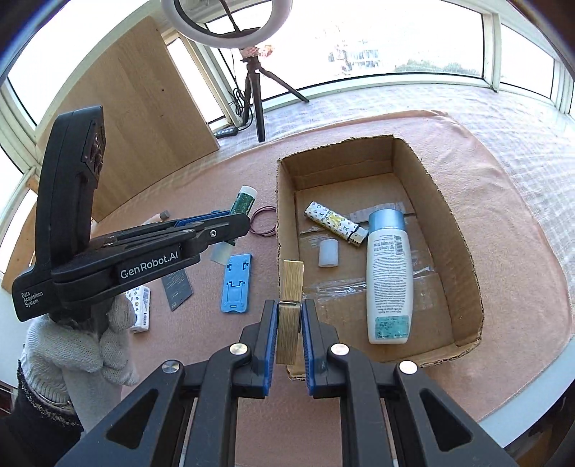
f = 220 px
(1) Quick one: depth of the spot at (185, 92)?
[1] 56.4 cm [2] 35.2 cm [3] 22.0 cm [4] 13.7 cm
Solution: [2] 35.2 cm
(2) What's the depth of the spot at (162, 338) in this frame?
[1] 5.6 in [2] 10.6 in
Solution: [2] 10.6 in
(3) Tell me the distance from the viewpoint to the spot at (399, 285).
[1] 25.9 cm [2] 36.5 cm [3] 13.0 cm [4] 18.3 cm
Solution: [4] 18.3 cm
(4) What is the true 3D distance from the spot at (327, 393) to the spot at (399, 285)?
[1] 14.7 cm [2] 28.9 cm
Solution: [1] 14.7 cm
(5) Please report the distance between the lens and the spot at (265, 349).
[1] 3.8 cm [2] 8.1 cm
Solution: [2] 8.1 cm
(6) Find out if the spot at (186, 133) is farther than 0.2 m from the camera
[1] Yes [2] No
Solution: [1] Yes
